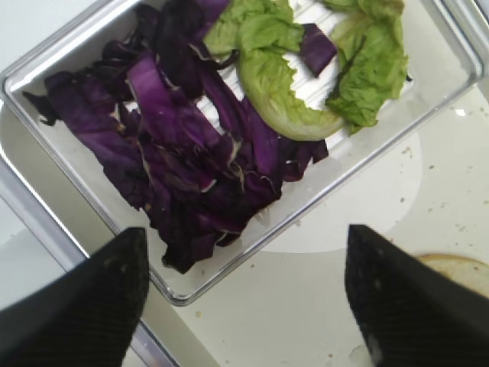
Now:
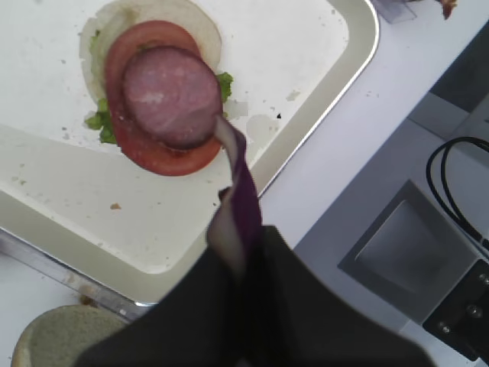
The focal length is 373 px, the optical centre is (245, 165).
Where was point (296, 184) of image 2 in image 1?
out of view
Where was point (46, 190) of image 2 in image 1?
out of view
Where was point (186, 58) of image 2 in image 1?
out of view
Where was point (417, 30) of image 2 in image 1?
out of view
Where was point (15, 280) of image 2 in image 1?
out of view
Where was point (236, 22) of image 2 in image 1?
out of view
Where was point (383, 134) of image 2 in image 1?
out of view
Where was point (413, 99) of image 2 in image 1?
out of view
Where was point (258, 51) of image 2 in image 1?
out of view
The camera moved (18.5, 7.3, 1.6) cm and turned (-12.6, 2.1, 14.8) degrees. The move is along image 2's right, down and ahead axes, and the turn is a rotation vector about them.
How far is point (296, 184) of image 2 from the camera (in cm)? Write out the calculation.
In image 1: out of view, so can't triangulate
Estimated depth: about 28.5 cm
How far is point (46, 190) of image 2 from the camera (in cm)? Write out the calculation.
In image 1: out of view, so can't triangulate
Estimated depth: about 25.4 cm
